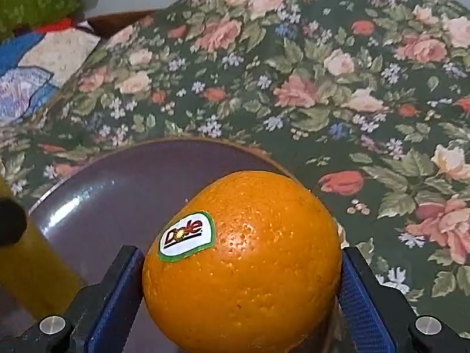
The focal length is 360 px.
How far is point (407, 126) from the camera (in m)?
0.277
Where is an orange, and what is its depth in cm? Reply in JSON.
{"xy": [247, 268], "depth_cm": 8.9}
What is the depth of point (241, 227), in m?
0.094
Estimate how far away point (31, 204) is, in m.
0.225
